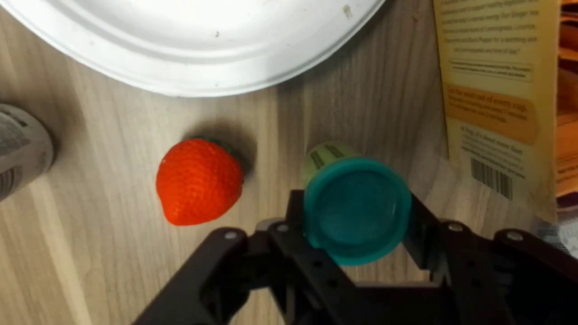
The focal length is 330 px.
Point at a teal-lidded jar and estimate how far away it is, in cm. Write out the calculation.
Location: (361, 201)
Opposite edges: (357, 157), (357, 265)
Span in the image = 265 - 157 = 108 px
Real span ≈ 5.0 cm
Distance = focal length * real span / span in the image = 330 * 5.0 / 108 = 15.3 cm
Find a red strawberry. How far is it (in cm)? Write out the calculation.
Location: (198, 182)
Opposite edges: (157, 193), (241, 166)
Span in the image = sqrt((241 - 157)^2 + (193 - 166)^2) = 88 px
Real span ≈ 4.4 cm
Distance = focal length * real span / span in the image = 330 * 4.4 / 88 = 16.5 cm
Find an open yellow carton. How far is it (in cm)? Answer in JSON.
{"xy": [492, 90], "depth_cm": 15.0}
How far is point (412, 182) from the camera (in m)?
0.217
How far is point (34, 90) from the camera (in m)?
0.178
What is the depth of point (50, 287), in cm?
22.3
